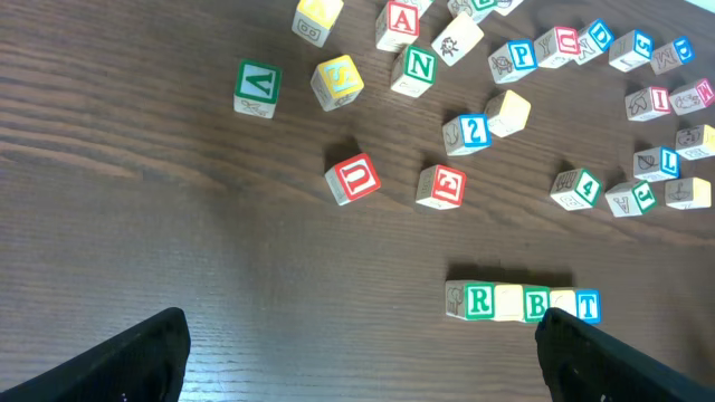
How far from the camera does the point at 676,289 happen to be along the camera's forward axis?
0.425m

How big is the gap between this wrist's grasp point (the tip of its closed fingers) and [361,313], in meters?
0.212

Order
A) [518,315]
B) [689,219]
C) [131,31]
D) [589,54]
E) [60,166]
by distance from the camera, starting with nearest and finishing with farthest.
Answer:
[60,166] → [131,31] → [518,315] → [589,54] → [689,219]

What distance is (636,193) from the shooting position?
0.380m

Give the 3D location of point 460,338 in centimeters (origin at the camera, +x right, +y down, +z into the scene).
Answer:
(9.0, 12.4, 32.5)

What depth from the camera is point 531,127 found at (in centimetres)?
38.4

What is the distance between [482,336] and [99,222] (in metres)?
0.323

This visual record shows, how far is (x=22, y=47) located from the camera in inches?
9.71

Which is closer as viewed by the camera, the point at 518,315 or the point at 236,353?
the point at 236,353

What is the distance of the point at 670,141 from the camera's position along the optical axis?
1.499ft

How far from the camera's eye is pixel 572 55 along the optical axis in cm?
37.6

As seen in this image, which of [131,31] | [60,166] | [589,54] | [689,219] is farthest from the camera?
[689,219]

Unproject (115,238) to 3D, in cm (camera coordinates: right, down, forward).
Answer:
(-17.0, 2.6, 25.0)

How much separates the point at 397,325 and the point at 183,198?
7.81 inches

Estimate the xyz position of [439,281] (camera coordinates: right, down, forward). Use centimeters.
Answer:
(7.1, 7.2, 32.6)

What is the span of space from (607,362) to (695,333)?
0.516m

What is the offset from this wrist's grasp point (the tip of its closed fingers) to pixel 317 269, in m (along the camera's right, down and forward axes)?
(-0.033, 0.021, 0.197)

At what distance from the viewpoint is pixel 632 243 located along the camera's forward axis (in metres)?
0.411

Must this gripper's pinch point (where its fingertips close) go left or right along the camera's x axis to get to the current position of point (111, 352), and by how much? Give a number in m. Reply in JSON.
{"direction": "left", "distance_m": 0.048}

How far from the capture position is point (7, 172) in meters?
0.235

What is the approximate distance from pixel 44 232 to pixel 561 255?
442mm

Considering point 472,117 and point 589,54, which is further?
point 589,54

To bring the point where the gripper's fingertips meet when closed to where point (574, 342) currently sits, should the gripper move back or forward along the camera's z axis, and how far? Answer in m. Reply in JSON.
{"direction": "back", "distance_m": 0.018}

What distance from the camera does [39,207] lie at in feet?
0.781

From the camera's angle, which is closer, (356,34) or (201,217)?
(201,217)

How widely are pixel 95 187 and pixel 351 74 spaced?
0.667ft

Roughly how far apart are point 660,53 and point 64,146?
2.069ft
